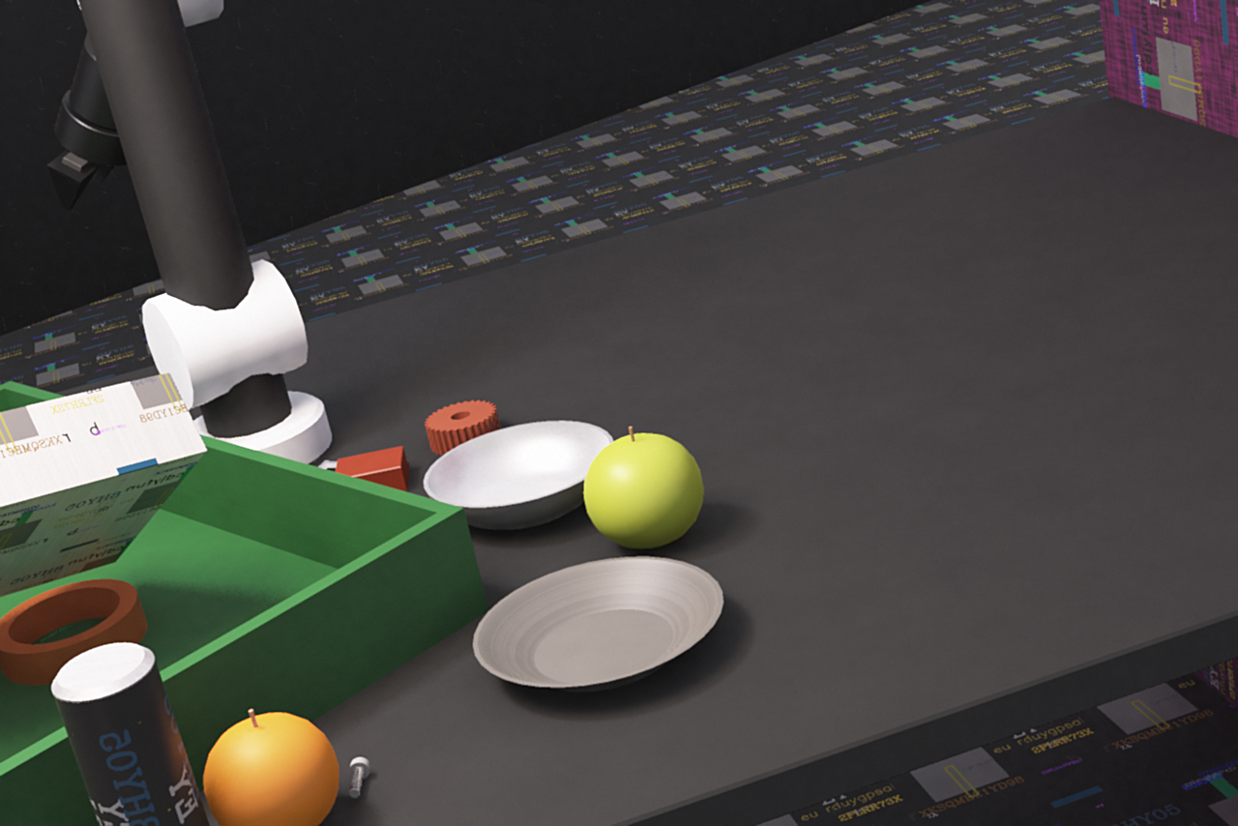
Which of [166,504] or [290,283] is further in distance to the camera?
[290,283]

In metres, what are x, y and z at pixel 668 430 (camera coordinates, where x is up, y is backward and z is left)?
(-0.014, -1.477, -0.038)

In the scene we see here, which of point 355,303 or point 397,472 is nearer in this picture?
point 397,472

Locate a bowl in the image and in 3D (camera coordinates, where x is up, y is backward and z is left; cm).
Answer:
(517, 473), at (-4.5, -143.6, 7.4)

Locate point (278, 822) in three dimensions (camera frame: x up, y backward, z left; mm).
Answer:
(-216, -1028, 180)

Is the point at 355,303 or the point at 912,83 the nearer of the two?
the point at 355,303

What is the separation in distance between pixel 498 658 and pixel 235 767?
196 millimetres

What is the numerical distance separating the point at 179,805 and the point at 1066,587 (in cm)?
52.0

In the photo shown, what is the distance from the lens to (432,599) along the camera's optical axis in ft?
4.031

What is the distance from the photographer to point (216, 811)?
103.7 cm

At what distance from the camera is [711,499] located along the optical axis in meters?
1.352

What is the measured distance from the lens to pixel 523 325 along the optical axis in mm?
1762

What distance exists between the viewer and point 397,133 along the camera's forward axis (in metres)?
4.945

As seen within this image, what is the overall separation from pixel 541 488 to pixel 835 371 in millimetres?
263

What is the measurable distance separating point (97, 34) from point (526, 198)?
328.6 cm

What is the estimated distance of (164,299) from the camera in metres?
1.508

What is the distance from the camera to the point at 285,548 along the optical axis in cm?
140.1

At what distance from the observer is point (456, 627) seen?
1.246 m
